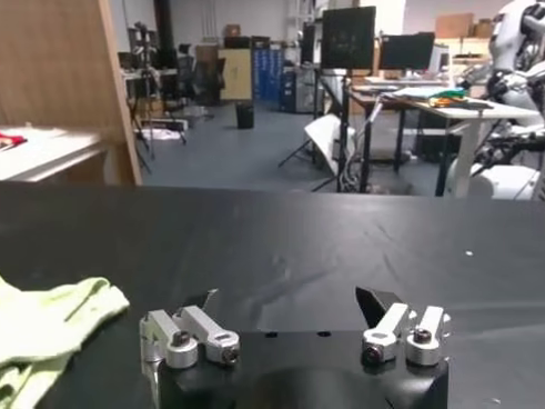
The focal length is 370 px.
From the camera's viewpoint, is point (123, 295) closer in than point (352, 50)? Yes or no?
yes
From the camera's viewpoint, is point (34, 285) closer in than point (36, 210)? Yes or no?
yes
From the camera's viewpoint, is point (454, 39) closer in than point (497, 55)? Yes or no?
no
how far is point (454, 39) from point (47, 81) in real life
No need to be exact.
approximately 6.4 metres
